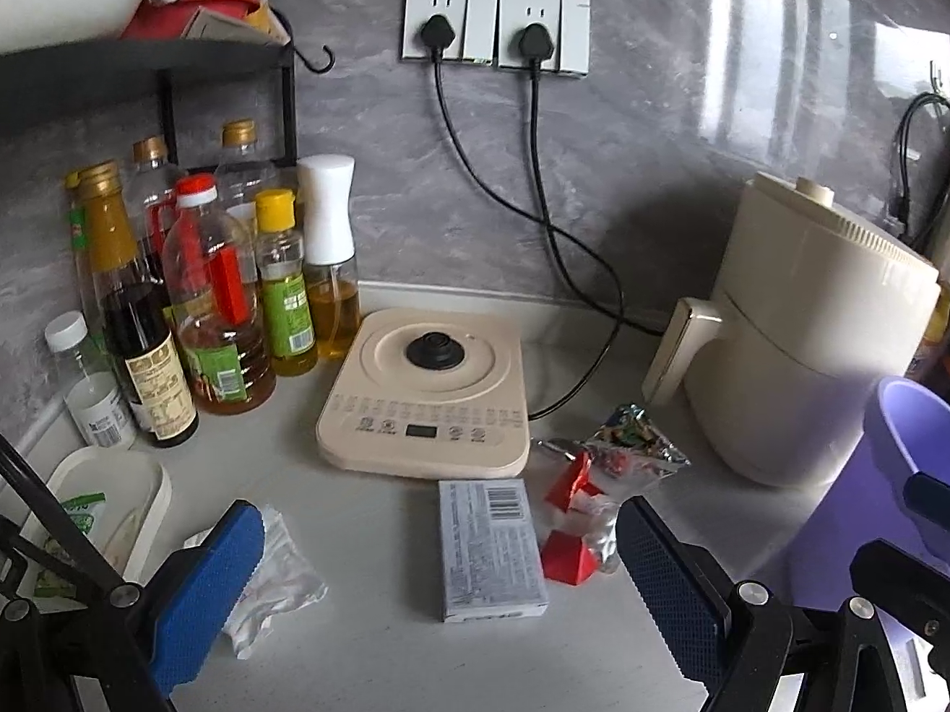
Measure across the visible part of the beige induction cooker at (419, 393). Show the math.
Actual span: about 17.0 cm
Edge pixels: (333, 385), (526, 404)
Span in pixels = sqrt((526 - 333)^2 + (404 - 385)^2) = 194 px
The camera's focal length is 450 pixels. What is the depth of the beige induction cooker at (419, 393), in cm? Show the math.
Distance from the camera = focal length * actual span / span in pixels = 450 * 17.0 / 194 = 39.4 cm
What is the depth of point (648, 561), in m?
0.090
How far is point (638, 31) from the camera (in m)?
0.299
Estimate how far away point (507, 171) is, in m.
0.412
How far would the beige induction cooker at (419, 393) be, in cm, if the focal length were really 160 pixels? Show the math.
Distance from the camera = focal length * actual span / span in pixels = 160 * 17.0 / 194 = 14.0 cm
